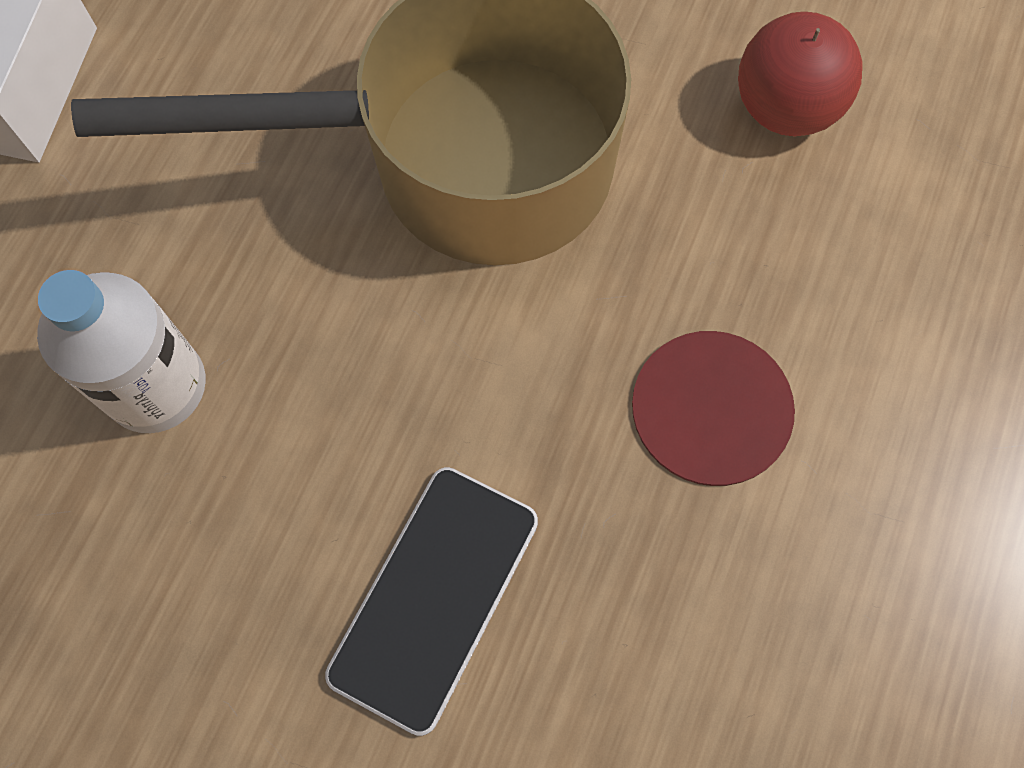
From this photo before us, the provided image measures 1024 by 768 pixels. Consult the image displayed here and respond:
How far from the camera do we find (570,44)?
0.725 metres

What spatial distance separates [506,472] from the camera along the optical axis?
673 mm

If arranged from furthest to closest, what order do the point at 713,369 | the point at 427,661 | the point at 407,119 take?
the point at 407,119
the point at 713,369
the point at 427,661

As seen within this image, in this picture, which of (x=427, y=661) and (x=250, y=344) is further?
(x=250, y=344)

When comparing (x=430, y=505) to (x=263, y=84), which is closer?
(x=430, y=505)

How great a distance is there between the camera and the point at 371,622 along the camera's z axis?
2.082 feet

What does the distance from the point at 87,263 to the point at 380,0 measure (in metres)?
0.288

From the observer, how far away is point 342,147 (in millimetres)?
751

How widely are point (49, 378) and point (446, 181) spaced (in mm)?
295

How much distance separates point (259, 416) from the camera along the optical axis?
68.6 centimetres

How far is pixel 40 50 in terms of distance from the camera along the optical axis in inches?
28.33

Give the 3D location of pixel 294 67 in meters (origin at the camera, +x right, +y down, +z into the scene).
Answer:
(-0.158, -0.230, 0.773)

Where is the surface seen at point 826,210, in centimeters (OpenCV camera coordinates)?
(21.7, -12.0, 73.2)

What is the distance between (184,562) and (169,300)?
17.8 centimetres

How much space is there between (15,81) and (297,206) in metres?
0.197

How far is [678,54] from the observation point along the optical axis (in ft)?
2.541

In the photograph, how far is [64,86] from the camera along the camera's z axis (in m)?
0.758
